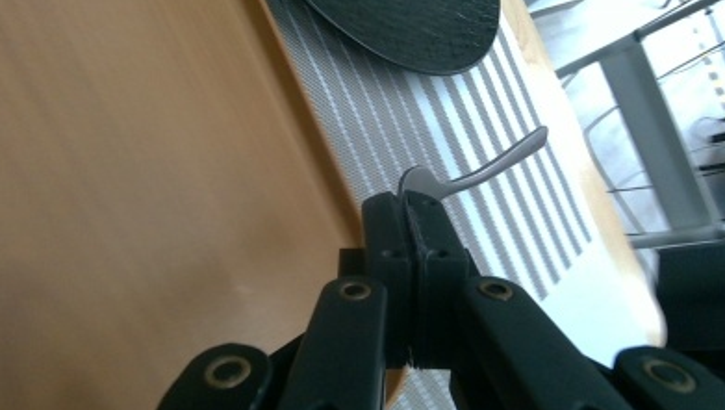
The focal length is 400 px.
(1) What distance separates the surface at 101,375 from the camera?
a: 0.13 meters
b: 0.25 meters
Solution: a
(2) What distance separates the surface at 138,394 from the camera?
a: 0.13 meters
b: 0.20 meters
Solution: a
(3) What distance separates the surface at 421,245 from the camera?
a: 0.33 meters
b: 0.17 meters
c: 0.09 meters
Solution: c
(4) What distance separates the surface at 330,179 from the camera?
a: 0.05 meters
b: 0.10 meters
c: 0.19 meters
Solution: c
